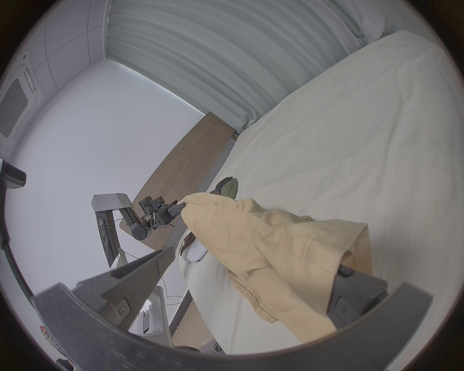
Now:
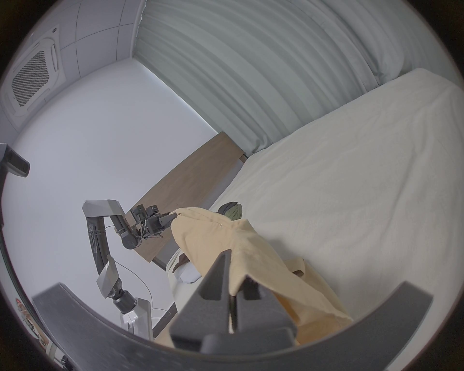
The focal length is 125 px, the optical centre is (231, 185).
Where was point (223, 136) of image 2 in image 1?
[211, 117]
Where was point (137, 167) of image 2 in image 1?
[130, 162]
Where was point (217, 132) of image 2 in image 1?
[204, 114]
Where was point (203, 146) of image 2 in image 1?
[192, 130]
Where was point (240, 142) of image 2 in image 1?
[229, 120]
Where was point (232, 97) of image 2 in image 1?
[213, 75]
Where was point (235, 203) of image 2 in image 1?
[231, 178]
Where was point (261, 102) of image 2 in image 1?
[244, 76]
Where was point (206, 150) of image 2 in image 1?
[195, 133]
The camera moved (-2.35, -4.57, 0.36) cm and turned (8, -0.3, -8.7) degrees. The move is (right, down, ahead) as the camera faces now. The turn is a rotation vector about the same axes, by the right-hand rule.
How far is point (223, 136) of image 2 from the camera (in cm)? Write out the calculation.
Same point in image 1: (211, 117)
Lens distortion: too large to triangulate
Depth by eye ≈ 145.9 cm
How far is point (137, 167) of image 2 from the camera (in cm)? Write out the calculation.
Same point in image 1: (130, 162)
Lens distortion: too large to triangulate
Depth by eye ≈ 96.1 cm
